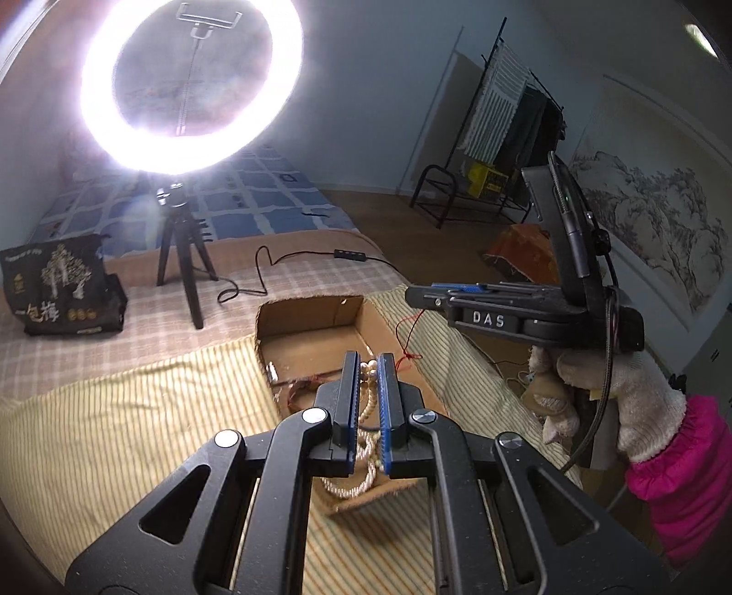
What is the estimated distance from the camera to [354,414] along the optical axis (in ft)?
0.277

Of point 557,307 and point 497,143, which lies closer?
point 557,307

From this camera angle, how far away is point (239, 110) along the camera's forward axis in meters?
0.253

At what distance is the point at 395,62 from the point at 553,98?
1.761 meters

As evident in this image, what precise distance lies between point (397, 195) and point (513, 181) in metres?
1.082

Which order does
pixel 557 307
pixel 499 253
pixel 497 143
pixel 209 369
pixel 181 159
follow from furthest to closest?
pixel 497 143 → pixel 499 253 → pixel 209 369 → pixel 181 159 → pixel 557 307

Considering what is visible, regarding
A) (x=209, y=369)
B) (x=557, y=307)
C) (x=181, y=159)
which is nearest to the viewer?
(x=557, y=307)

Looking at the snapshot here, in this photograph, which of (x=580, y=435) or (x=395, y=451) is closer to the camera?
(x=395, y=451)

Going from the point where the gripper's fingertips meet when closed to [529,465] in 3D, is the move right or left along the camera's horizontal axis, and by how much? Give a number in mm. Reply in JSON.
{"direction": "right", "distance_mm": 43}

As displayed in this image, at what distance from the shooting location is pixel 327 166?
1750 millimetres

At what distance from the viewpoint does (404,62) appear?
1427 mm

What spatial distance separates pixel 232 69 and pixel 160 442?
1.358 feet

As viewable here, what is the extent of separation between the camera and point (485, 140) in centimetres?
174.5

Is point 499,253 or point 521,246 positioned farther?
point 499,253

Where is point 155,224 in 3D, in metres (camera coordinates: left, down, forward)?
(0.496, -0.151, 0.516)

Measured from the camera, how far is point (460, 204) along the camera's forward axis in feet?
7.987

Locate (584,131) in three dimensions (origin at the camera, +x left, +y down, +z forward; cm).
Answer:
(-254.8, -183.8, 216.4)

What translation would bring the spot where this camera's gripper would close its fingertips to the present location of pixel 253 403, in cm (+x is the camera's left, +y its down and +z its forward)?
(13.3, 10.1, 16.3)

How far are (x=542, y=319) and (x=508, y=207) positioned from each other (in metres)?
3.185

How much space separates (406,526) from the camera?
0.733 feet

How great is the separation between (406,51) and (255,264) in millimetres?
1827

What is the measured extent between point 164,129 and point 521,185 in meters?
2.696

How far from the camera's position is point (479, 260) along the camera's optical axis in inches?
67.06

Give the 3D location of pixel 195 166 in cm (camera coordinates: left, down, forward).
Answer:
(20.3, -14.5, 26.8)

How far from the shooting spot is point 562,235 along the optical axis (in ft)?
0.400

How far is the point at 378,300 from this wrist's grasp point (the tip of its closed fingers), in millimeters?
378

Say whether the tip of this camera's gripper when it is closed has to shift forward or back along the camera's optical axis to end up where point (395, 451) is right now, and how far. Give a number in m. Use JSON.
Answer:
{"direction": "back", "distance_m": 0.060}
